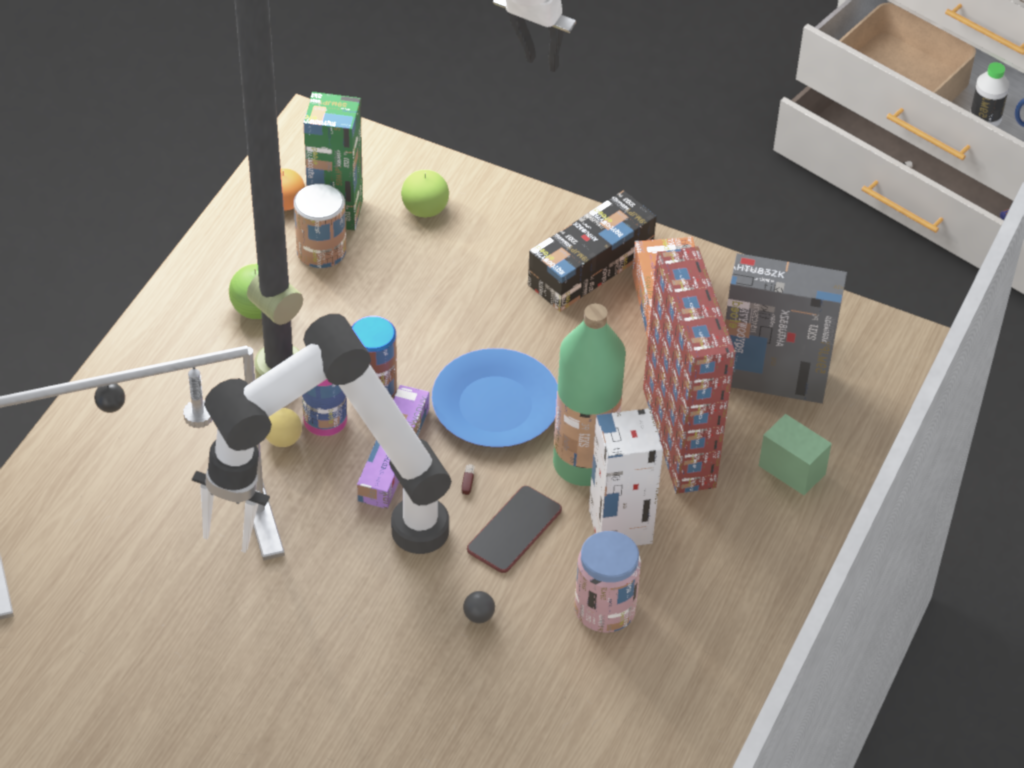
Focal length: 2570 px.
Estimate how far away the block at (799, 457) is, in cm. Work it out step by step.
Actual size ≈ 10.4 cm
Edge pixels: (764, 434), (825, 474)
Size in pixels = √((825 - 764)² + (474 - 434)²) = 73 px
Depth = focal length × actual size / size in pixels = 2570 × 10.4 / 73 = 366.1 cm
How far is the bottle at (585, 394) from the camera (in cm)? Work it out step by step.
Actual size ≈ 8.7 cm
Edge pixels: (557, 392), (621, 397)
Size in pixels = √((621 - 557)² + (397 - 392)²) = 64 px
Depth = focal length × actual size / size in pixels = 2570 × 8.7 / 64 = 349.4 cm
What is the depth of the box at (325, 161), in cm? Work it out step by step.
Actual size ≈ 8.2 cm
Edge pixels: (305, 162), (361, 160)
Size in pixels = √((361 - 305)² + (162 - 160)²) = 56 px
Depth = focal length × actual size / size in pixels = 2570 × 8.2 / 56 = 376.3 cm
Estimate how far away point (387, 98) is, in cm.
498.5
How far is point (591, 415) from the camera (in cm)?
343.7
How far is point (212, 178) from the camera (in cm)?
483.1
